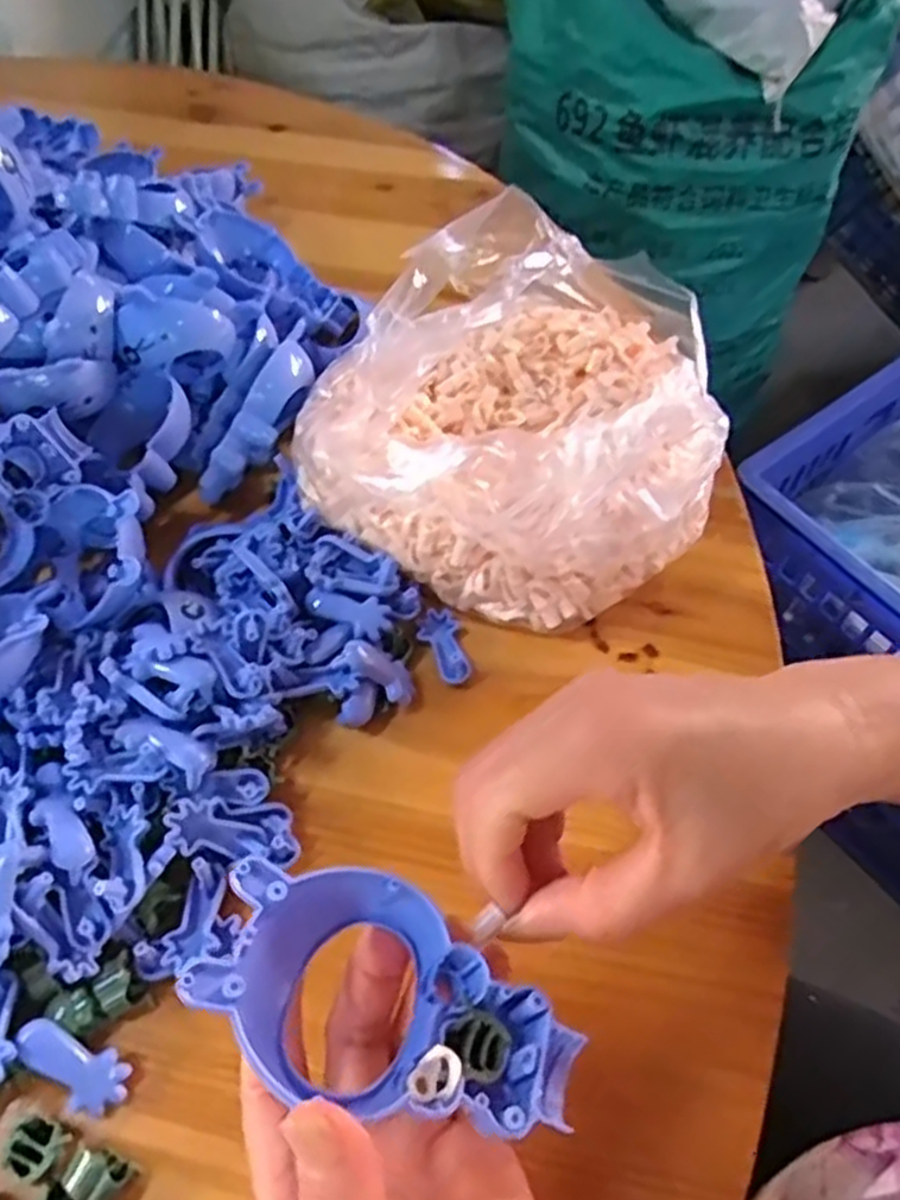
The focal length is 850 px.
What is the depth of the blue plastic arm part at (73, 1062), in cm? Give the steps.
Endpoints: (31, 1021), (118, 1104)
Physical span ≈ 4.0 cm
Apparent span = √((118 - 31)² + (1104 - 1021)²) = 120 px
Depth = focal length · physical span / apparent span = 850 · 4.0 / 120 = 28.3 cm
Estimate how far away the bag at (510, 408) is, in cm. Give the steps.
Endpoints: (374, 306), (703, 533)
Physical span ≈ 19.3 cm
Apparent span = √((703 - 374)² + (533 - 306)²) = 400 px
Depth = focal length · physical span / apparent span = 850 · 19.3 / 400 = 41.0 cm
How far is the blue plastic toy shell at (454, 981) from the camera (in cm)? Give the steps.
Endpoints: (180, 973), (585, 1045)
Physical span ≈ 11.0 cm
Apparent span = √((585 - 180)² + (1045 - 973)²) = 411 px
Depth = focal length · physical span / apparent span = 850 · 11.0 / 411 = 22.7 cm
